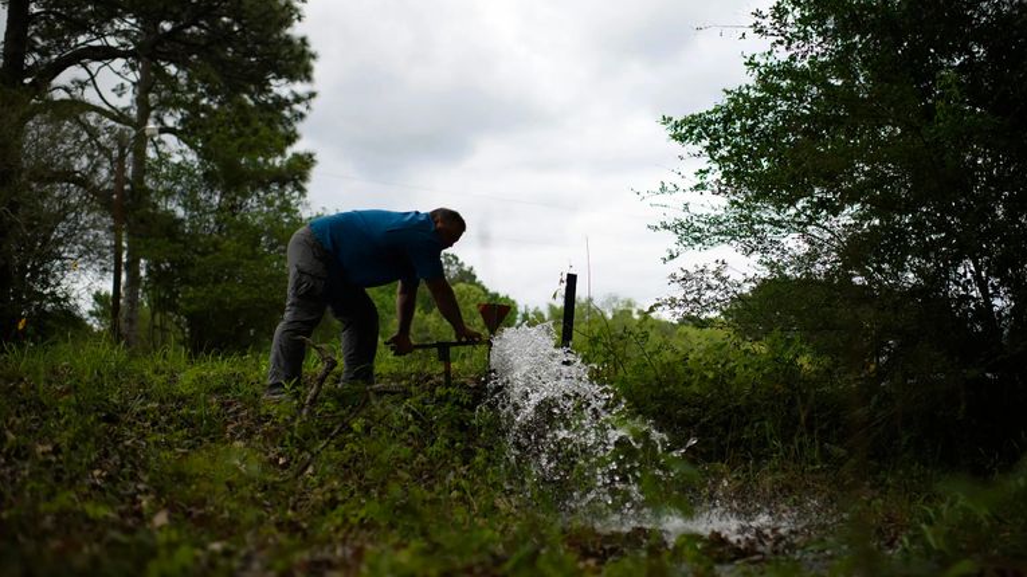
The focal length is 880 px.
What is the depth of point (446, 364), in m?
6.479
